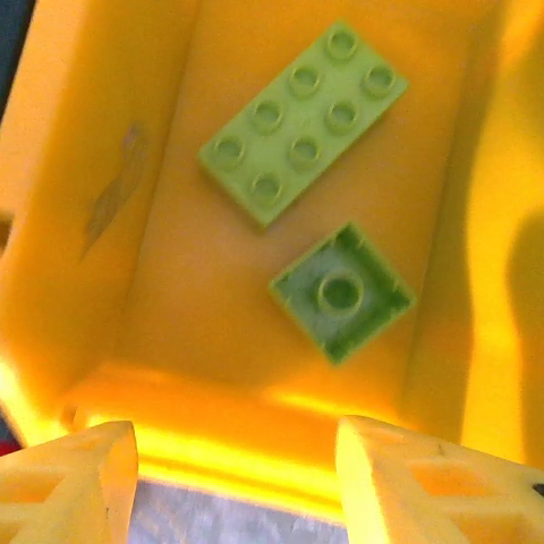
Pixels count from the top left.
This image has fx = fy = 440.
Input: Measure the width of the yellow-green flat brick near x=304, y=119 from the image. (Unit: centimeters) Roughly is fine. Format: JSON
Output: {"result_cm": 3}
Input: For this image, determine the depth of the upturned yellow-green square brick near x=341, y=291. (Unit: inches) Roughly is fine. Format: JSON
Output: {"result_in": 5}
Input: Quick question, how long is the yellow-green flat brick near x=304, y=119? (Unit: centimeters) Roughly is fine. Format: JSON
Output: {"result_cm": 6}
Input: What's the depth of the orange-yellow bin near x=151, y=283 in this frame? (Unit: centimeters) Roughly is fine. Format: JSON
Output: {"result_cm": 15}
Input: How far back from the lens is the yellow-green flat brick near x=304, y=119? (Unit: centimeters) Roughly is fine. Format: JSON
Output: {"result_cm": 14}
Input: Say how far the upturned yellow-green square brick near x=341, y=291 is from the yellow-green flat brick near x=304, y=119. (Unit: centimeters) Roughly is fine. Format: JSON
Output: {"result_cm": 5}
